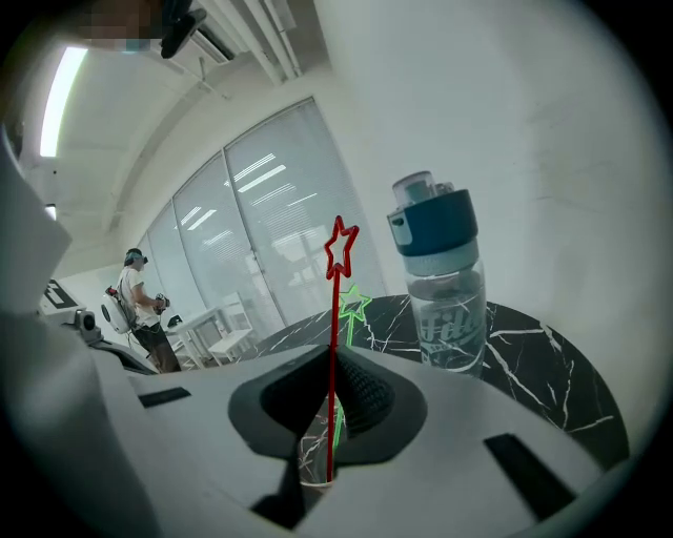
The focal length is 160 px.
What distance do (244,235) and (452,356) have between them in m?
1.723

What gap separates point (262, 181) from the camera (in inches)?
51.30

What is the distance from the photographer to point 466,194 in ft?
0.280

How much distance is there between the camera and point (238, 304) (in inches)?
60.89

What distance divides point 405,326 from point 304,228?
1.190 metres

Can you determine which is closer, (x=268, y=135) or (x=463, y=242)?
(x=463, y=242)

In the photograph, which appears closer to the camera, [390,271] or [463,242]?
[463,242]

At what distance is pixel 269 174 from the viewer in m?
1.279

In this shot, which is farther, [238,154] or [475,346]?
[238,154]

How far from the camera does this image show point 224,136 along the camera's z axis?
1.201 meters

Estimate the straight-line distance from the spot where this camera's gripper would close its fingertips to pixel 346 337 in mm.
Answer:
307

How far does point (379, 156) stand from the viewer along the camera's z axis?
1.047 meters

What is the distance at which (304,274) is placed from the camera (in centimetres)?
144.1

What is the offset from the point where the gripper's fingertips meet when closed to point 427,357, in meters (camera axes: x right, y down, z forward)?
(0.098, 0.035, 0.025)

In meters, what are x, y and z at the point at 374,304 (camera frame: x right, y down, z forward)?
(0.133, 0.120, 0.512)

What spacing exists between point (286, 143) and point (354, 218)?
94.0 cm

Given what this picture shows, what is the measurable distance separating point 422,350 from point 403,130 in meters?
1.461

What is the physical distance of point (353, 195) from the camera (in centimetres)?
121.7

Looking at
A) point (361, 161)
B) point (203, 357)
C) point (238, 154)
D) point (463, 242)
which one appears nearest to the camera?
point (463, 242)

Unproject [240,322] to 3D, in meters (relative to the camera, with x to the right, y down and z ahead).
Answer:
(-1.080, 0.617, 1.609)

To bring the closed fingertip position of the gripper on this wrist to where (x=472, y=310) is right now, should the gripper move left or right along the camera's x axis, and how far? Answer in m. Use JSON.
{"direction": "right", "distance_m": 0.111}

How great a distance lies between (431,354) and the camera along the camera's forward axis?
0.124 meters

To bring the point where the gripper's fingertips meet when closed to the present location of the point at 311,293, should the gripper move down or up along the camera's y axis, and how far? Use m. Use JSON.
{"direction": "down", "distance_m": 0.188}

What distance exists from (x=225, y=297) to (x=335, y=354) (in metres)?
1.954

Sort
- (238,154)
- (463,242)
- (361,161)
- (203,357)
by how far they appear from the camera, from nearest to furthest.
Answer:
(463,242)
(361,161)
(238,154)
(203,357)

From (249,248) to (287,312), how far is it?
75.6cm

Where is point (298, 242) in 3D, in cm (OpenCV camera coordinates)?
(-32.7, -23.0, 138.0)
